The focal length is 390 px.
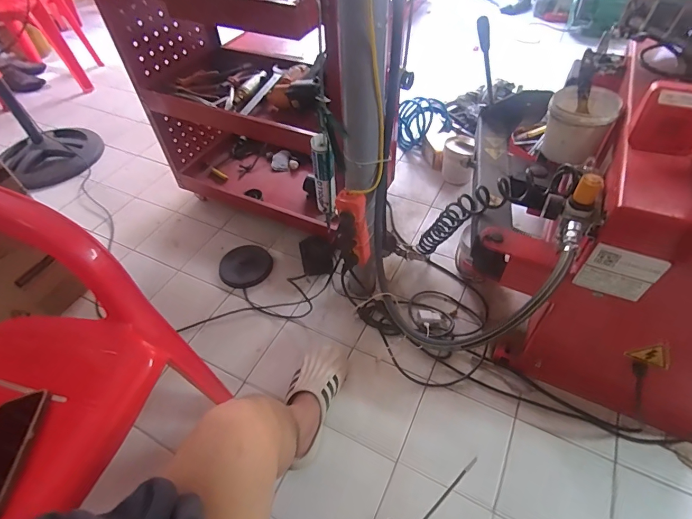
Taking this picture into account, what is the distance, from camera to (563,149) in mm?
794

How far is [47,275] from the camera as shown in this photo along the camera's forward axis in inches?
43.85

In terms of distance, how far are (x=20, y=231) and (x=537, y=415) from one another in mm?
1070

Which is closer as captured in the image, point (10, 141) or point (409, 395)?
point (409, 395)

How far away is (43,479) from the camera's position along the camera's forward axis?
0.48 metres

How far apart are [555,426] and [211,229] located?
1191 millimetres

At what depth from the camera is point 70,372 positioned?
0.59 metres

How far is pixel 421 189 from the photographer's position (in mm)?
1518

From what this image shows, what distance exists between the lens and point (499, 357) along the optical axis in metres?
0.98

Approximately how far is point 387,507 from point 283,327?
0.50 m

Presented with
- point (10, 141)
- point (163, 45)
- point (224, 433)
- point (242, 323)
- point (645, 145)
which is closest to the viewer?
point (224, 433)

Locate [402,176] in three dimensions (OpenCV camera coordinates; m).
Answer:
(0.223, -0.332, 1.555)

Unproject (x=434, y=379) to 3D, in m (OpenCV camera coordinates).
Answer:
(0.219, 0.296, 0.961)

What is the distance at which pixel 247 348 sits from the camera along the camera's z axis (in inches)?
41.23

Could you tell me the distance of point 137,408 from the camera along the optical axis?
55.3 centimetres

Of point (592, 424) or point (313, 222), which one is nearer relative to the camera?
point (592, 424)

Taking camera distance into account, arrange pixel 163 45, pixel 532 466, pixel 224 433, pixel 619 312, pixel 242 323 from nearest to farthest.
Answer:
1. pixel 224 433
2. pixel 619 312
3. pixel 532 466
4. pixel 242 323
5. pixel 163 45

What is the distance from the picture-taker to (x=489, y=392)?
0.94 meters

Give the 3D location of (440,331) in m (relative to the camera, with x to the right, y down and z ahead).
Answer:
(0.249, 0.189, 1.029)

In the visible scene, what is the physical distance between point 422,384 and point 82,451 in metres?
0.69

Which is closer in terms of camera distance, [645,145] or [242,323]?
[645,145]

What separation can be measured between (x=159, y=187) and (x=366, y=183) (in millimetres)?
1114

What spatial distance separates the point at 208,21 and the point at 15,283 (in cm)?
103.9
